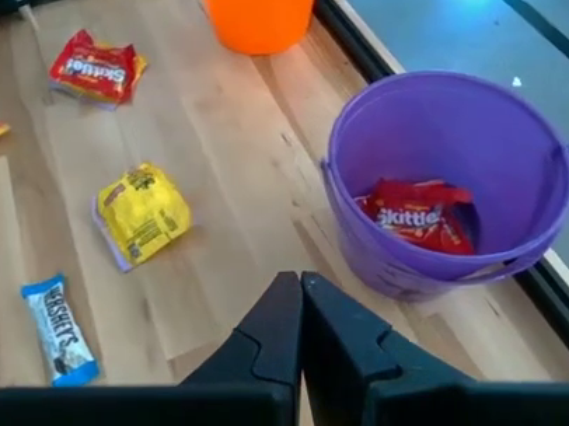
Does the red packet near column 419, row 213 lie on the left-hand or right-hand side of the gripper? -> right
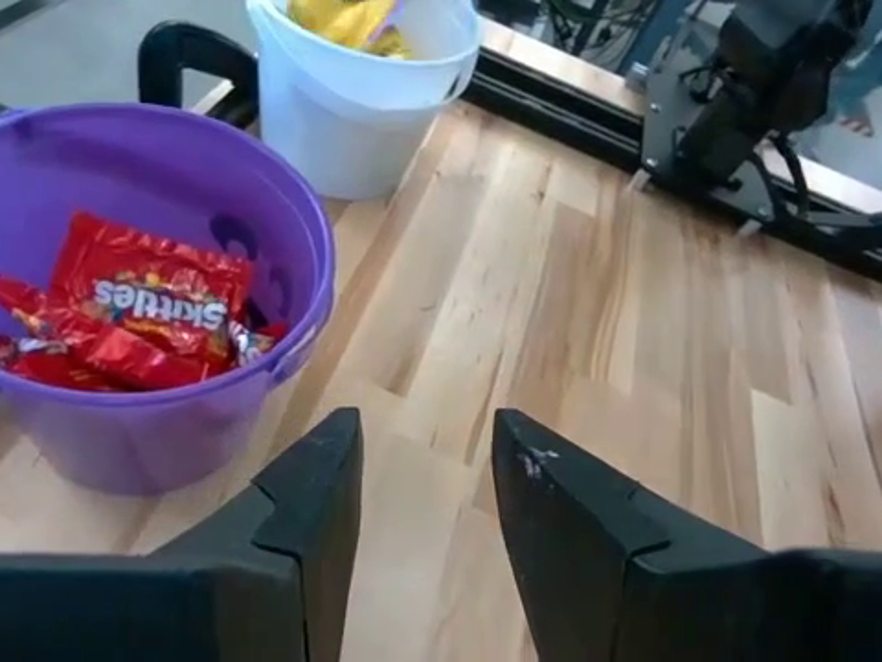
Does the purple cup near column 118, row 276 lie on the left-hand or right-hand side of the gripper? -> left
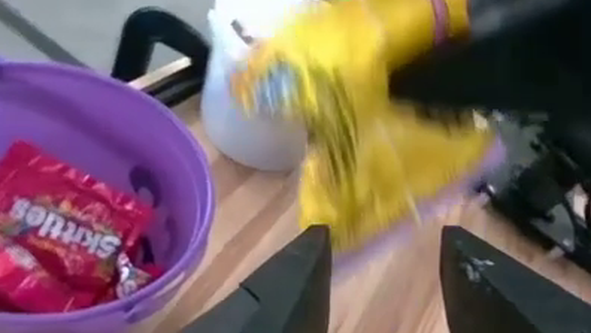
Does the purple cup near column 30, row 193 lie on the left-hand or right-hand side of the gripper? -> left
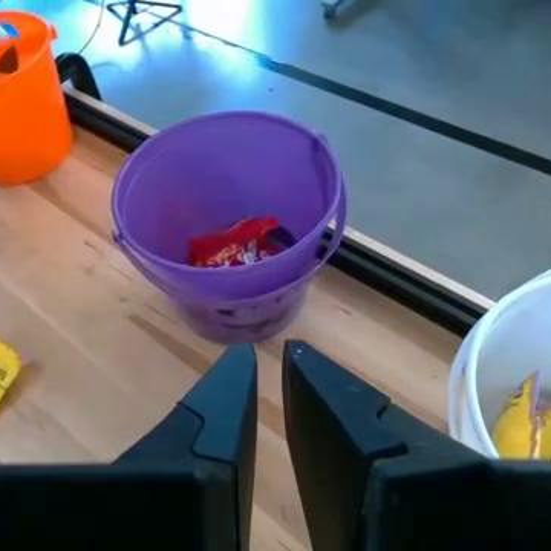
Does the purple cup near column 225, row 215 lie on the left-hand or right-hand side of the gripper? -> left
